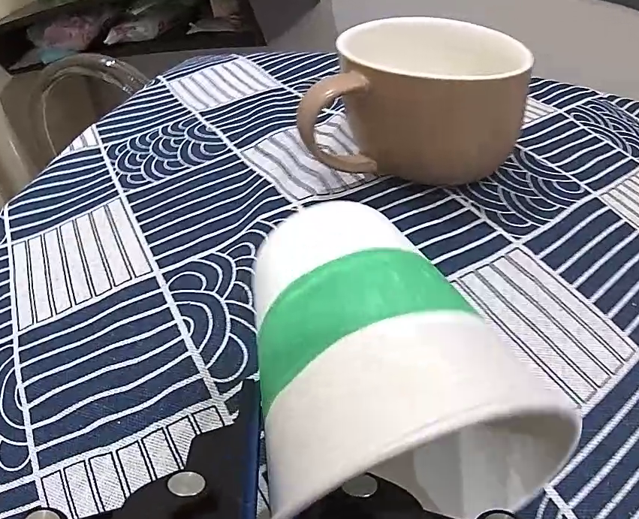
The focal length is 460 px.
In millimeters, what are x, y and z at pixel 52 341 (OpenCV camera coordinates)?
(-114, 35, 174)

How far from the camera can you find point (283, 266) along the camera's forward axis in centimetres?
12.1

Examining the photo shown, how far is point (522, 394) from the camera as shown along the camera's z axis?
76 mm

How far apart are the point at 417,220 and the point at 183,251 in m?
0.111

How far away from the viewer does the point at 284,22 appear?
70.5 centimetres

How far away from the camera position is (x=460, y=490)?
0.115 metres

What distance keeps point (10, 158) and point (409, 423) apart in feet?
3.405

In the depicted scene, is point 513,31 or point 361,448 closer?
point 361,448

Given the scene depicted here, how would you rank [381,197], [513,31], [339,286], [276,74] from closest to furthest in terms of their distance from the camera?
[339,286]
[381,197]
[276,74]
[513,31]

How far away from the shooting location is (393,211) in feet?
0.731

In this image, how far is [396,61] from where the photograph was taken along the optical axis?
0.234 m

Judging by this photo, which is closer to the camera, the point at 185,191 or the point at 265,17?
the point at 185,191

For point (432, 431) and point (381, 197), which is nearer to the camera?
point (432, 431)

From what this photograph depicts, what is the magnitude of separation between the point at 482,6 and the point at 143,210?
801 mm

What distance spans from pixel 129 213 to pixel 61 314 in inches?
2.87

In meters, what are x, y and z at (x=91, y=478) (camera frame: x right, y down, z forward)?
(-0.075, 0.074, 0.129)

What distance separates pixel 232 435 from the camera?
9.4 centimetres

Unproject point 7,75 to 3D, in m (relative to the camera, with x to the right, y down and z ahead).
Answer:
(-0.676, -0.422, 0.794)

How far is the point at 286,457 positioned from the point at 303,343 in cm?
2.5

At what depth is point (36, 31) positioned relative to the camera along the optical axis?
2.484 feet

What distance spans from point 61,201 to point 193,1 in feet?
2.044

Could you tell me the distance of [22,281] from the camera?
0.203 m

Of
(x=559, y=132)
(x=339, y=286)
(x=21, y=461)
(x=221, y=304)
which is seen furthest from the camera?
(x=559, y=132)
